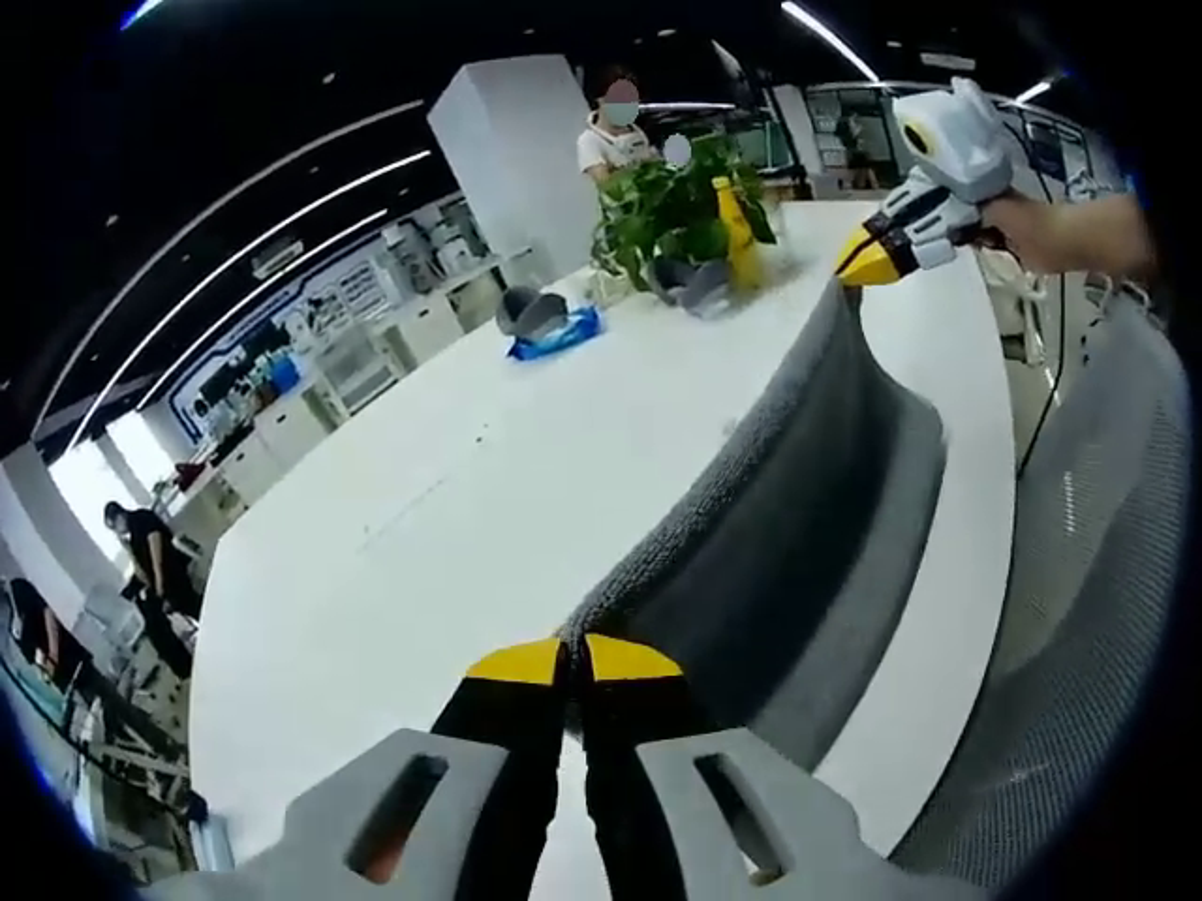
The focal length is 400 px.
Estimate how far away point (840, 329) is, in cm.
21.5
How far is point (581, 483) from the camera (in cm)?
38.5
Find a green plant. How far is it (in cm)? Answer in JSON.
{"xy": [658, 207], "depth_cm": 57.9}
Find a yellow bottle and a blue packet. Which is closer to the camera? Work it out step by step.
Yellow bottle: pixel (740, 252), depth ≈ 57.0 cm
Blue packet: pixel (583, 327), depth ≈ 67.3 cm
Depths: 57.0 < 67.3
Closer to the camera: yellow bottle
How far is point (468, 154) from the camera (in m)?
2.771
